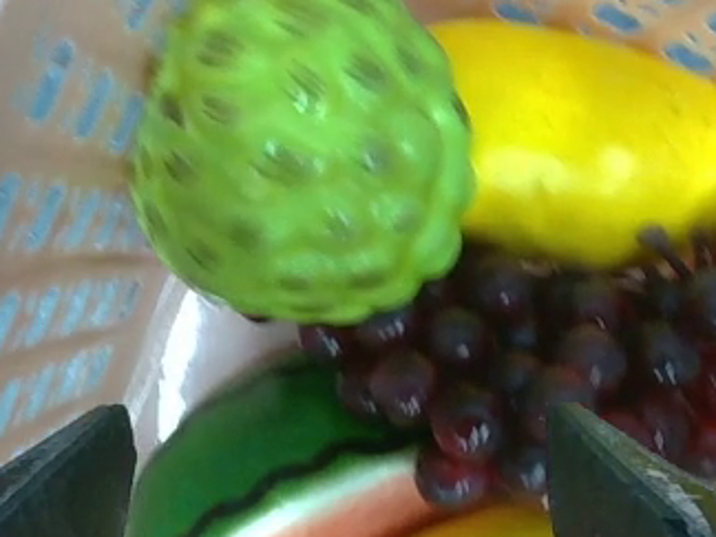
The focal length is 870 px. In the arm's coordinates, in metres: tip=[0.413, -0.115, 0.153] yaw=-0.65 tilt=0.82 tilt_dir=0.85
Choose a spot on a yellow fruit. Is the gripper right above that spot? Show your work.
Yellow fruit: at (602, 142)
Going straight down, the gripper lands at: (314, 367)
Offset right in the image ≈ 0.070 m
Offset up in the image ≈ 0.056 m
Image right, in the arm's axes = (cos(yaw), sin(yaw)) = (cos(-0.65), sin(-0.65)) = (0.796, -0.605)
Image up, in the arm's axes = (-sin(yaw), cos(yaw)) = (0.605, 0.796)
Move = offset right · image right + offset up · image up = 0.070 · (0.796, -0.605) + 0.056 · (0.605, 0.796) = (0.090, 0.002) m
Goal = tip + move = (0.413, -0.115) + (0.090, 0.002) = (0.503, -0.113) m
Length of the move = √(0.090² + 0.002²) = 0.090 m
Lined up (within 0.02 m)? 0.090 ≥ 0.02, so no
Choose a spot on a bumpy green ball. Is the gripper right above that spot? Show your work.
Bumpy green ball: at (301, 175)
Going straight down, the gripper lands at: (314, 367)
Offset right in the image ≈ -0.005 m
Offset up in the image ≈ 0.044 m
Image right, in the arm's axes = (cos(yaw), sin(yaw)) = (cos(-0.65), sin(-0.65)) = (0.796, -0.605)
Image up, in the arm's axes = (-sin(yaw), cos(yaw)) = (0.605, 0.796)
Move = offset right · image right + offset up · image up = -0.005 · (0.796, -0.605) + 0.044 · (0.605, 0.796) = (0.023, 0.038) m
Goal = tip + move = (0.413, -0.115) + (0.023, 0.038) = (0.436, -0.077) m
Length of the move = √(0.023² + 0.038²) = 0.044 m
Lined up (within 0.02 m)? 0.044 ≥ 0.02, so no
